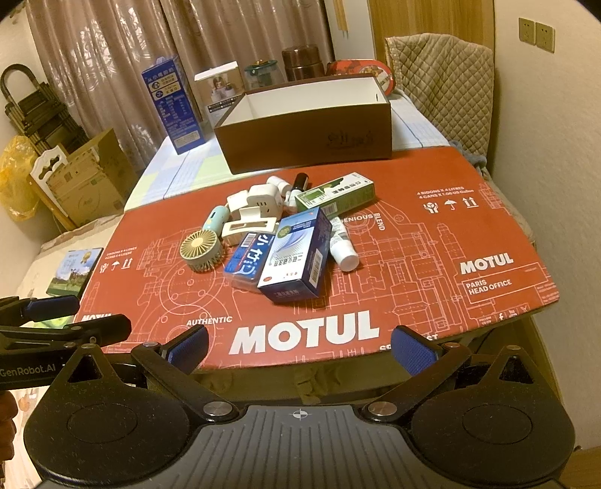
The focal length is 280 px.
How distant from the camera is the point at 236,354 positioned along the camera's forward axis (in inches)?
12.50

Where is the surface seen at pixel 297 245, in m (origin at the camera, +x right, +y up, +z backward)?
(-0.003, 0.018, -0.337)

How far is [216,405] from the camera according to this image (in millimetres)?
58

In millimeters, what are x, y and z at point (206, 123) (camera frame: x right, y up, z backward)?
(-316, 461, -828)

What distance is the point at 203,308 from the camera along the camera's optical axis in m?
0.37

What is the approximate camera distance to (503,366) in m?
0.06

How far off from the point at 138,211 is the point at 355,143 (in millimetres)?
513

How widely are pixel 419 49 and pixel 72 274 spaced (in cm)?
138.4

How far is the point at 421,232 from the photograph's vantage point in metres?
0.38

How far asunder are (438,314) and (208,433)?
1.012 feet

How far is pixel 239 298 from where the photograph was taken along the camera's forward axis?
370 mm

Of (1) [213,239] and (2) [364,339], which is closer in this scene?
(2) [364,339]

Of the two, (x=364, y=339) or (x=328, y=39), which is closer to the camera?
(x=364, y=339)

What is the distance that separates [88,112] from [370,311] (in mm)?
2212

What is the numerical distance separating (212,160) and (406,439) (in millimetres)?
716

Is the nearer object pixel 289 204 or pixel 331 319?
pixel 331 319

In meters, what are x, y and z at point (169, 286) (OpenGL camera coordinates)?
(-0.207, -0.041, -0.410)

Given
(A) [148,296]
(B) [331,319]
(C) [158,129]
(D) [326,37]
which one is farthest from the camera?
(C) [158,129]

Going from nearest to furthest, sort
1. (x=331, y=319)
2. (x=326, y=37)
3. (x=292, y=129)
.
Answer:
(x=331, y=319) < (x=292, y=129) < (x=326, y=37)

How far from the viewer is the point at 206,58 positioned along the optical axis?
1281mm

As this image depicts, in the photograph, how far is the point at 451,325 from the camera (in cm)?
28.4

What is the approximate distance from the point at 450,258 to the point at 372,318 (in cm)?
14.1

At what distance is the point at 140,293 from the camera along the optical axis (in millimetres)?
412
